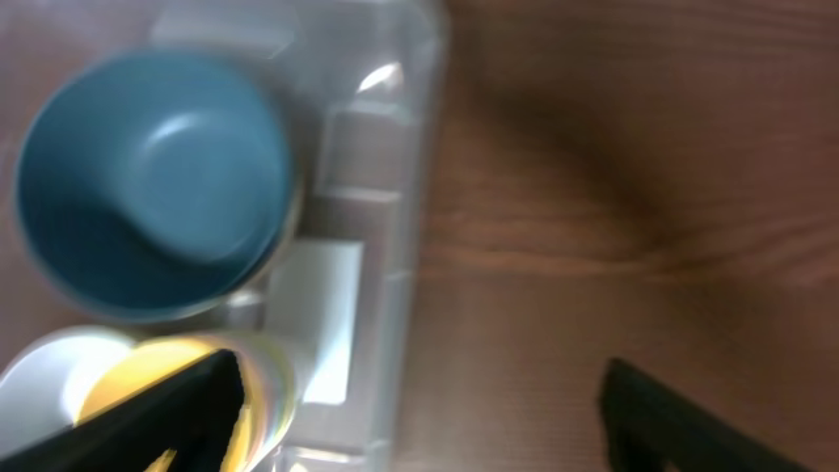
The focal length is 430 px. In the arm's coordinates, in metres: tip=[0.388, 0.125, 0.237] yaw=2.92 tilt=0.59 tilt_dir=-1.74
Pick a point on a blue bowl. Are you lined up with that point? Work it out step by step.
Blue bowl: pixel (155, 185)
Spot straight below the gripper: (426, 328)
Gap right in the image ≈ -0.204 m
Gap up in the image ≈ 0.105 m
Image right, in the arm's axes = (cos(yaw), sin(yaw)) = (cos(2.92), sin(2.92)) = (-0.976, 0.220)
Image up, in the arm's axes = (-sin(yaw), cos(yaw)) = (-0.220, -0.976)
Move = gap right * image right + gap up * image up = -0.204 * (-0.976, 0.220) + 0.105 * (-0.220, -0.976) = (0.176, -0.147) m
Goal = tip + move = (0.388, 0.125) + (0.176, -0.147) = (0.564, -0.022) m
Length of the move = sqrt(0.176^2 + (-0.147)^2) = 0.229 m
Lined up (within 0.02 m)? 0.229 >= 0.02, so no
